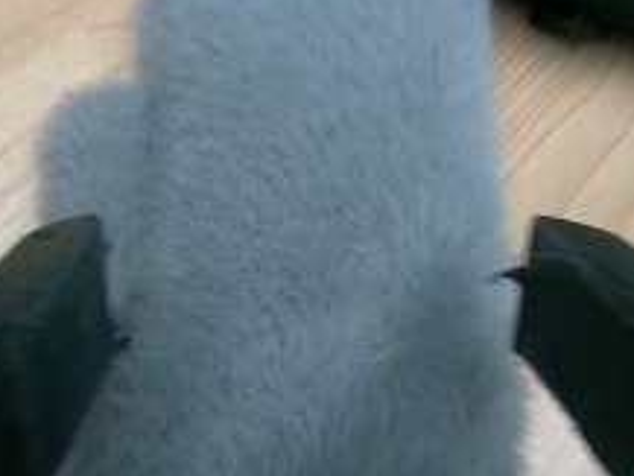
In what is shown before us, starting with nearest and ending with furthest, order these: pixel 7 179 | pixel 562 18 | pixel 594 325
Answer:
pixel 594 325, pixel 7 179, pixel 562 18

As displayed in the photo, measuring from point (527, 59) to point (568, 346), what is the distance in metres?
0.12

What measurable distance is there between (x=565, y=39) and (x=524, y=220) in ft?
0.20

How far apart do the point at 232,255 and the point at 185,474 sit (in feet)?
0.13

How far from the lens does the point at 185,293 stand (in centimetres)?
11.5

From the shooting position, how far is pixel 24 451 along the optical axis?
66 mm

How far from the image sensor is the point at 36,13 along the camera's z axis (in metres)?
0.16

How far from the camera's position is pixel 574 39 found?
0.19m

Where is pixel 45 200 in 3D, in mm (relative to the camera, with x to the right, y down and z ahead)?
(-60, -8, 136)

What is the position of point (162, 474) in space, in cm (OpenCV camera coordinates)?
(-2.5, 3.8, 9.9)

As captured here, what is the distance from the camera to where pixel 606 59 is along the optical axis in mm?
187

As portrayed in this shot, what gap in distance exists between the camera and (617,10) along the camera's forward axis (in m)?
0.18

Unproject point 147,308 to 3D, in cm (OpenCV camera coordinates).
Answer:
(-3.1, 1.3, 11.4)

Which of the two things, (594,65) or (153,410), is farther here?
(594,65)

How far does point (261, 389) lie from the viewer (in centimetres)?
10.6

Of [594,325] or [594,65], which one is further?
[594,65]

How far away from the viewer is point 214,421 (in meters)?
0.10

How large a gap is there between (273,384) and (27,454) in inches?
1.88

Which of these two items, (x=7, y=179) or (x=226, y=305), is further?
(x=7, y=179)

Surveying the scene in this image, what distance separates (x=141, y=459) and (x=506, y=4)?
15.9 centimetres

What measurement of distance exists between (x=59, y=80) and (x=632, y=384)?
13.8 cm

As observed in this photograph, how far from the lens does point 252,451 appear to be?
0.334ft

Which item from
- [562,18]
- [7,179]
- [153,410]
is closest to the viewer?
[153,410]
